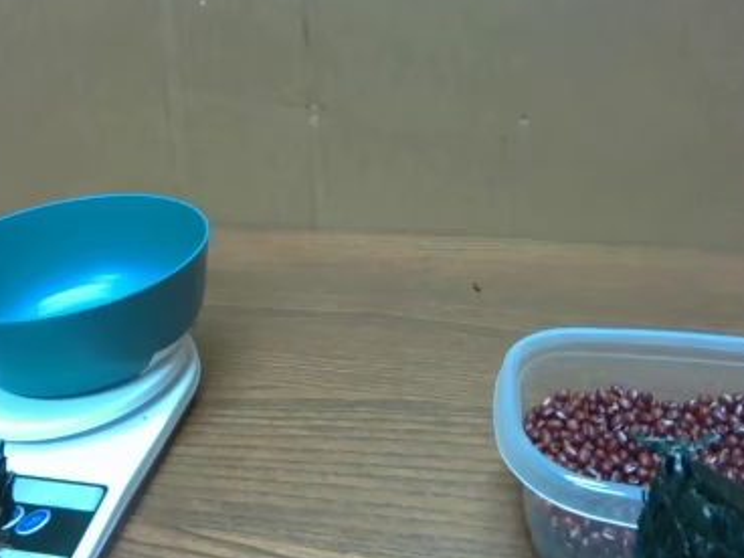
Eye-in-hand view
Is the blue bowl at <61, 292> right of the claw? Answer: no
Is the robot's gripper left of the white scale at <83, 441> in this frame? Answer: no
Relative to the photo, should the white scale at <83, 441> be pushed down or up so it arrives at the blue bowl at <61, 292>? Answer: up
